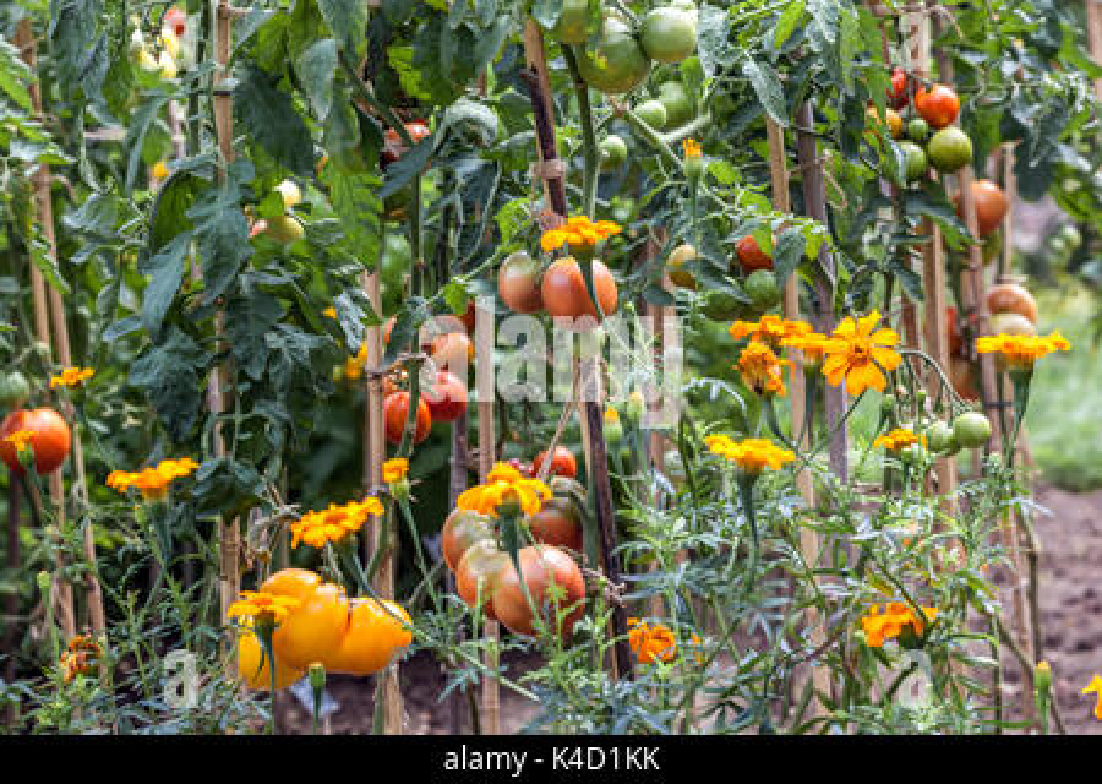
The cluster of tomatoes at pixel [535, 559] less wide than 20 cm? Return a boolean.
true
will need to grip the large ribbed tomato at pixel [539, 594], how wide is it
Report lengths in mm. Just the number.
73
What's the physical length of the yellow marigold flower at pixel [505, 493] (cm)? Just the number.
6.7
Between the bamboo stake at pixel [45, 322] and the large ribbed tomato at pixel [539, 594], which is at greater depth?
bamboo stake
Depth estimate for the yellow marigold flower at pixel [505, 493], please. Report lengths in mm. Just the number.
1341
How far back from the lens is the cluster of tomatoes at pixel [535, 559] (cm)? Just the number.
147.5
